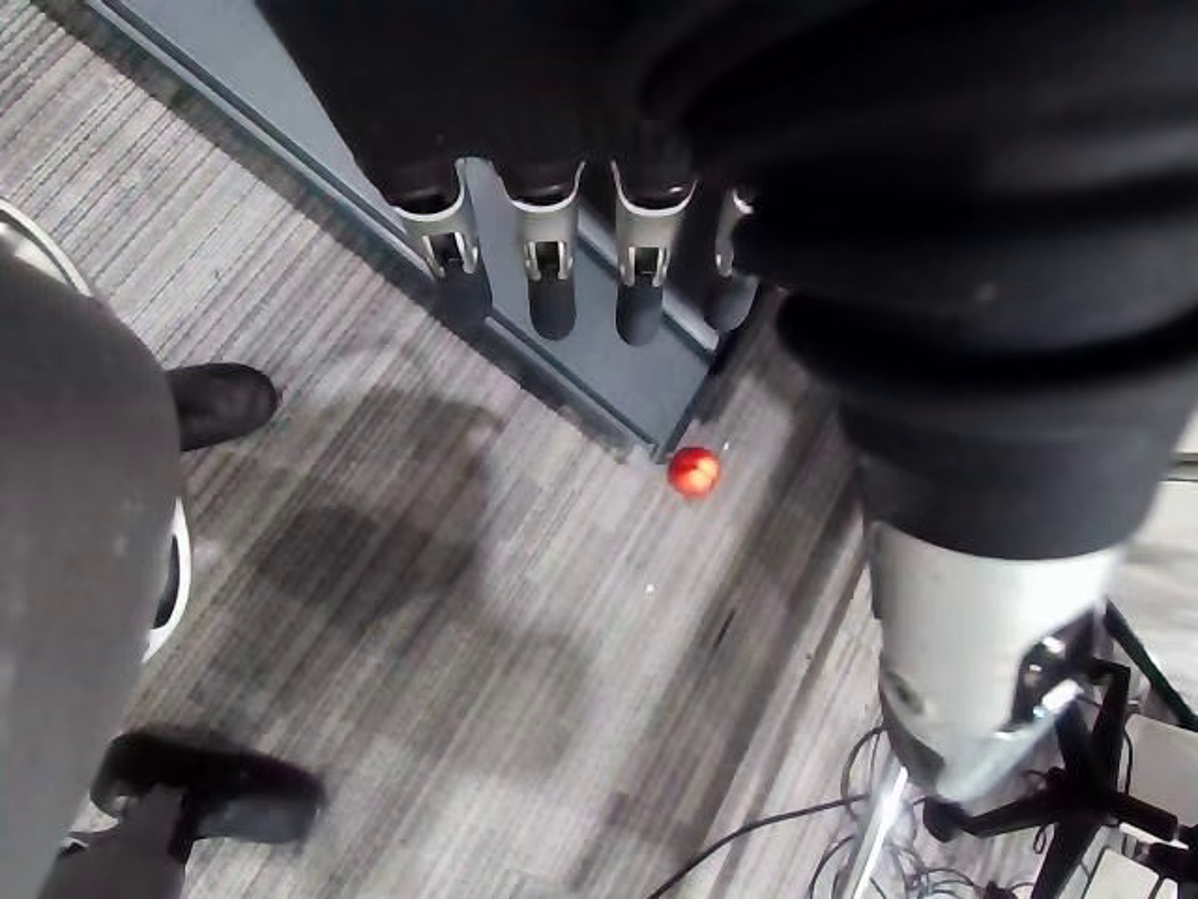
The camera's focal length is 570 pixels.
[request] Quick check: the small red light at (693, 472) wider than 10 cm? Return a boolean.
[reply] False
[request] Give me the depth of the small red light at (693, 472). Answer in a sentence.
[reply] I'd say 71.1 cm.
